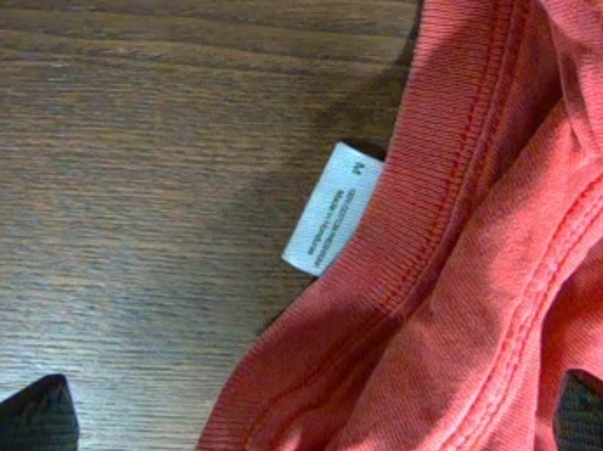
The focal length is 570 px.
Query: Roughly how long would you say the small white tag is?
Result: ~33 mm
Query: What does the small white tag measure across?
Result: ~13 mm
